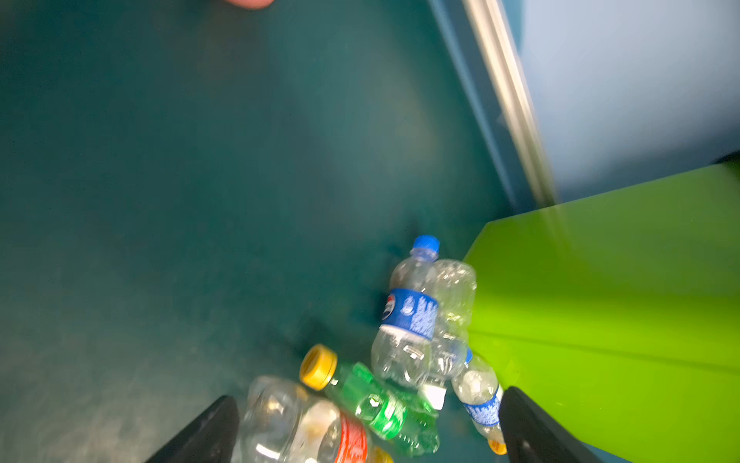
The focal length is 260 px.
Please give the horizontal and the vertical move that line up the jaws with the green plastic bottle at (402, 421). Report lengths in centimetres. Roughly is fine. Digits only. Positive means right and down.
=> [3, 14]
The green plastic bottle at (402, 421): how far in front of the fingers, along the direction the hand points, in centimetres? Roughly is fine. Digits only.
=> 8
how far left or right do the fingers have to go to be in line with the blue-labelled bottle at (402, 349)
Report lengths in centimetres. Roughly is fine. Digits only. Count right as positive.
=> 4
Give the along-axis distance from the fingertip plane to the blue-labelled bottle at (402, 349). Report lengths in centimetres. Roughly is fine. Digits only.
=> 13
